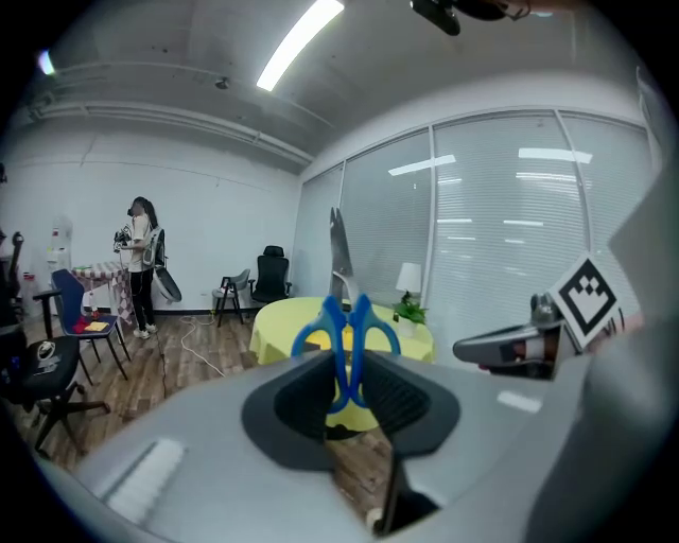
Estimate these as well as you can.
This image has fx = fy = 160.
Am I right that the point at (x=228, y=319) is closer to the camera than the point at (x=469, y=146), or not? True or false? False.
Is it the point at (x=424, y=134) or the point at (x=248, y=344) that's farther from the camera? The point at (x=248, y=344).
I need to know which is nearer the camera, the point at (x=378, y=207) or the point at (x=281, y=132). The point at (x=378, y=207).
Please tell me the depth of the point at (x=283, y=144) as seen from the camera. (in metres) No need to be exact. 2.0 m.
